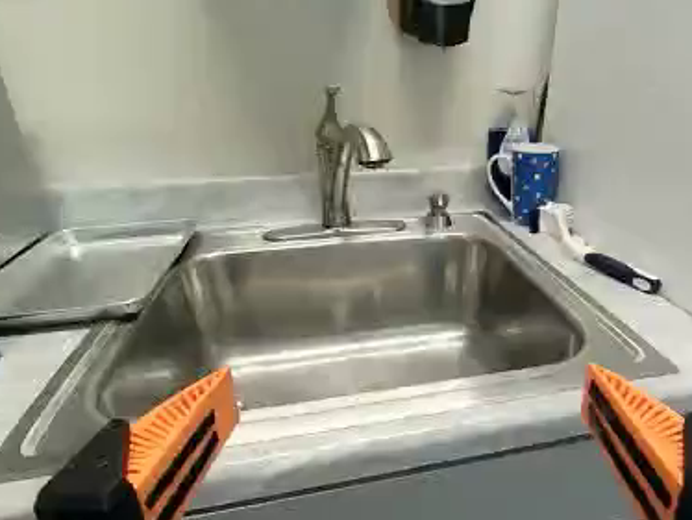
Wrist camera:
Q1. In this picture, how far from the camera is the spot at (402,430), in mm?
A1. Roughly 365 mm

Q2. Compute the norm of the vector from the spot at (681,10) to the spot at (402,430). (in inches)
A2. Roughly 22.0 in

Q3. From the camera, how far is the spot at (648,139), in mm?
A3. Roughly 531 mm

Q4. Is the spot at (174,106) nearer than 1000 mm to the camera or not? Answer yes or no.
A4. Yes

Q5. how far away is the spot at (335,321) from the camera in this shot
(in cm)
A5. Roughly 78.0 cm

